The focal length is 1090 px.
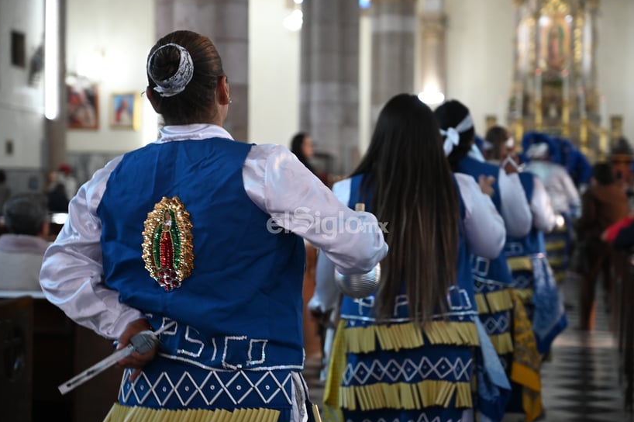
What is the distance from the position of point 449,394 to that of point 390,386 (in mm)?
234

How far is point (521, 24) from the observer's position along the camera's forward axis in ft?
99.4

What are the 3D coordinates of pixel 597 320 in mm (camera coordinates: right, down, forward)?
(3368, 1315, 13076)

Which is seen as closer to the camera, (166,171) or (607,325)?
(166,171)

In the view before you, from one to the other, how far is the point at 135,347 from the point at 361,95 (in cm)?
2905

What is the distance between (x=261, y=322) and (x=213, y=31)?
6315 mm

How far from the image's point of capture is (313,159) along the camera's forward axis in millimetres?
16329

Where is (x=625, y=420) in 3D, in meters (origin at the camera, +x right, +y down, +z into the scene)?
(2.05, 1.39, 7.27)

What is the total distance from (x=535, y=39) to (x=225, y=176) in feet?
93.3

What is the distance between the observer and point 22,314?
185 inches

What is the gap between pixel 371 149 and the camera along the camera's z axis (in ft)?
14.3

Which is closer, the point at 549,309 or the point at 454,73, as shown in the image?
the point at 549,309

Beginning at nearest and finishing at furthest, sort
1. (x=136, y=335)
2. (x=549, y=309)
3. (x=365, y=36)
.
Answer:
(x=136, y=335) < (x=549, y=309) < (x=365, y=36)

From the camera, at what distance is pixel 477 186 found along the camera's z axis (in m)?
4.48

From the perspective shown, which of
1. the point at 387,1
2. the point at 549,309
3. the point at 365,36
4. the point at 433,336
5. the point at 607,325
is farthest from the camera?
the point at 365,36

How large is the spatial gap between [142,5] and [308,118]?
42.1 feet

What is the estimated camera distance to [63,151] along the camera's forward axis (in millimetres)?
23205

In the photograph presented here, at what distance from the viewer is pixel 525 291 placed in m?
7.16

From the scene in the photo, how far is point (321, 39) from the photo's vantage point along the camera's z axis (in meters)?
18.1

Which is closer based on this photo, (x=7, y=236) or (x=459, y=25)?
(x=7, y=236)

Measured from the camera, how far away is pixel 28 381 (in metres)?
4.78

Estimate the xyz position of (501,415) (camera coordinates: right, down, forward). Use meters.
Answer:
(0.78, 0.86, 4.62)

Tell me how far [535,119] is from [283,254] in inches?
1093
